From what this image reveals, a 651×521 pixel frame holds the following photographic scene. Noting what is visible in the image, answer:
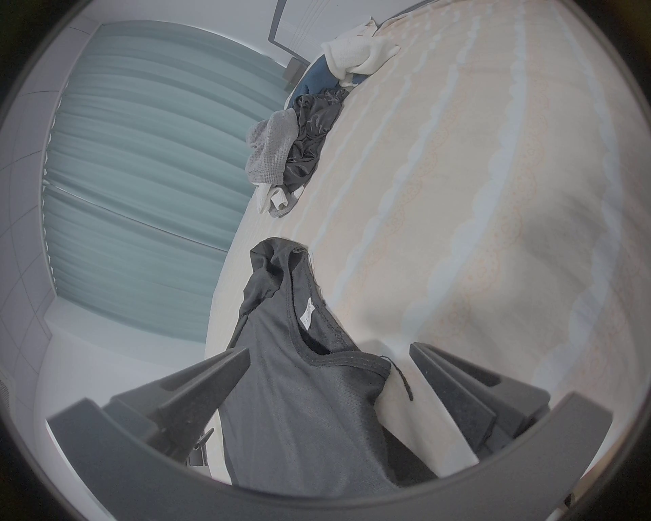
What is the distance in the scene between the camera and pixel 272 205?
35.1 cm

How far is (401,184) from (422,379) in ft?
0.480

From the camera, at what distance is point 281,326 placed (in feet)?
0.728

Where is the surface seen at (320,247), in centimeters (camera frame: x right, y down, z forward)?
(-0.5, -1.6, 21.1)

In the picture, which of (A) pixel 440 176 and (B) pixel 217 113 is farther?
(B) pixel 217 113

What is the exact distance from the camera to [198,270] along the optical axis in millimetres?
1609

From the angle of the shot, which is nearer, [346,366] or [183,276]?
[346,366]

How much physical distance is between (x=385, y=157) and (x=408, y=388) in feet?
0.664

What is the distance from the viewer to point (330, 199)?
226 mm

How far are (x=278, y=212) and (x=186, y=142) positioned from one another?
1445 millimetres

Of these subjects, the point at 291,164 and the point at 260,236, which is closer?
the point at 291,164

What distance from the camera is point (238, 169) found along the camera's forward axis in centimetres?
127.7

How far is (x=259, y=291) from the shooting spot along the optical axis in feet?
0.917

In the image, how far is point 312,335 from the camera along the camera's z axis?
0.169m

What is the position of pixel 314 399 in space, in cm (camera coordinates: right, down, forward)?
(-1.0, 12.8, 13.7)

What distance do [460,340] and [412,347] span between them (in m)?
0.027

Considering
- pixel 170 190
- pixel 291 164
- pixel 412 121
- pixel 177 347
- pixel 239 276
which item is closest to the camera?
pixel 412 121

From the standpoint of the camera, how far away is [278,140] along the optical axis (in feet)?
0.905

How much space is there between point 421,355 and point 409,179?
0.132 m

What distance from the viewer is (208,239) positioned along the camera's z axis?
1.487 m

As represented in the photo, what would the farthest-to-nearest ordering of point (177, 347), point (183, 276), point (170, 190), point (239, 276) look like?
point (177, 347) > point (183, 276) > point (170, 190) > point (239, 276)

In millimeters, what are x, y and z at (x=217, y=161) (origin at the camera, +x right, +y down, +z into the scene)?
(-874, -802, 1176)

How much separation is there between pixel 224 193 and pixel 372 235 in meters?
1.597
